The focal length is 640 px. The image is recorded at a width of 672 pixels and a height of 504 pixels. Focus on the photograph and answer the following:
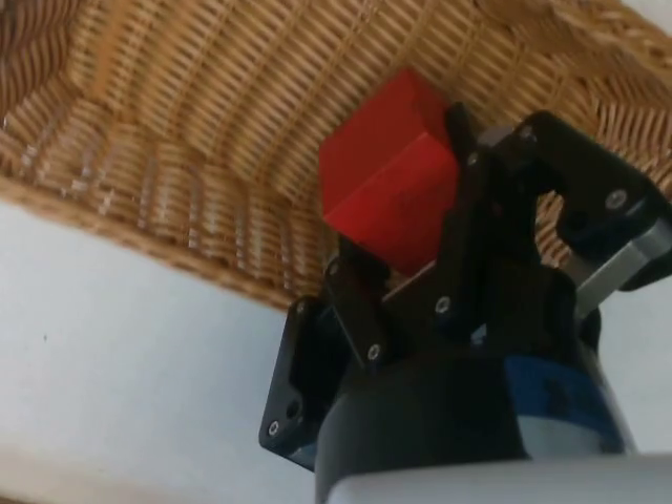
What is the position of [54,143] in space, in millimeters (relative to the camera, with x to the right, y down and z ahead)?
(-120, -51, 272)

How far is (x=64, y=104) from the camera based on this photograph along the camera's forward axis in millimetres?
280

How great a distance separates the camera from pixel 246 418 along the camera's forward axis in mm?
464

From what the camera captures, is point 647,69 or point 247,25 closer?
point 647,69

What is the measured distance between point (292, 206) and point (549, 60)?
141 millimetres

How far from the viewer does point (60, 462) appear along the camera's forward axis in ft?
1.582

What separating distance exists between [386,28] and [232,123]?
0.272 ft

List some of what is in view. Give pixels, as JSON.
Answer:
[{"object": "red cube", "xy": [387, 169]}]

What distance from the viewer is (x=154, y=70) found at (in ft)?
0.930

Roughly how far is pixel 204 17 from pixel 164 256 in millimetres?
104

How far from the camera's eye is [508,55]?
0.290 metres

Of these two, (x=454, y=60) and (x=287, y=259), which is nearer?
(x=454, y=60)

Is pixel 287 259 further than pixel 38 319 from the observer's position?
No

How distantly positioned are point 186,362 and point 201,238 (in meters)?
0.156

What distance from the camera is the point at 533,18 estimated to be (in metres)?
0.254

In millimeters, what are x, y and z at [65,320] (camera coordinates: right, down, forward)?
(-165, 35, 391)

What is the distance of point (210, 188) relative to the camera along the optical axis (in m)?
0.307

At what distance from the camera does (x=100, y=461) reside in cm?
48.5
